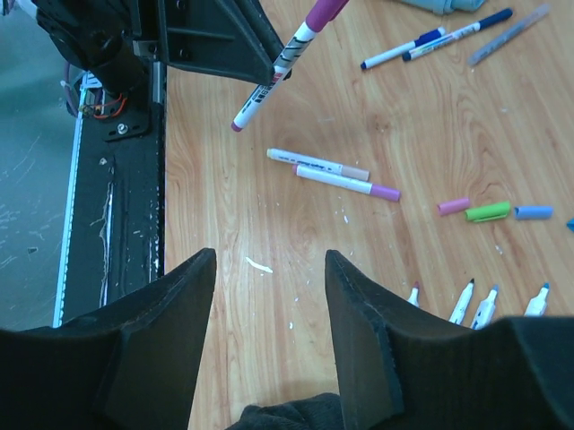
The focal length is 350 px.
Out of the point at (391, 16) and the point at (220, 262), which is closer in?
The point at (220, 262)
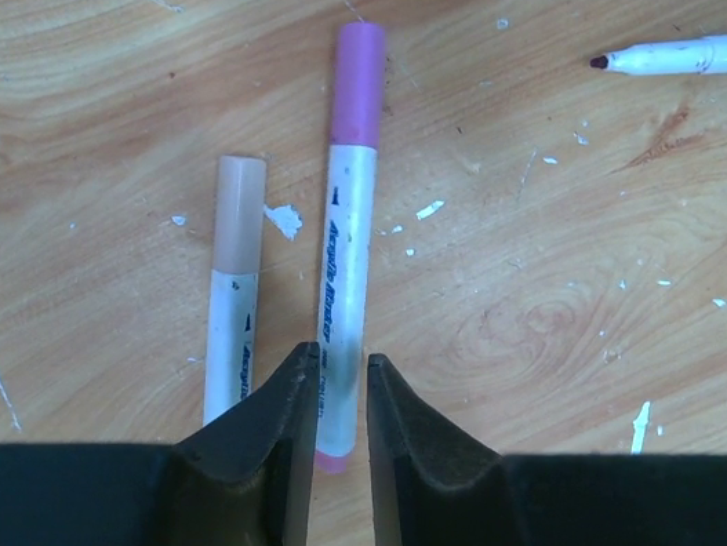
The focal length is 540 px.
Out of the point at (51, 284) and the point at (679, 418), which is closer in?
The point at (51, 284)
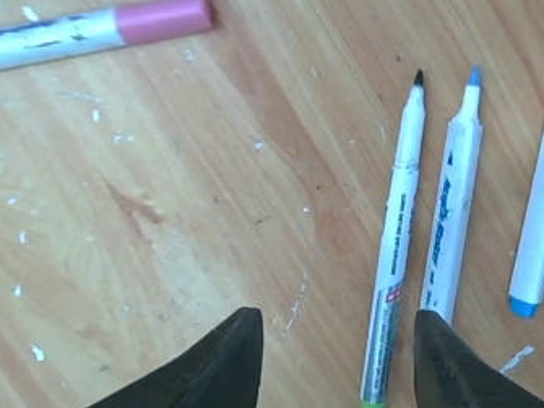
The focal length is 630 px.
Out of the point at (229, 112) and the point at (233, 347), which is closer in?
The point at (233, 347)
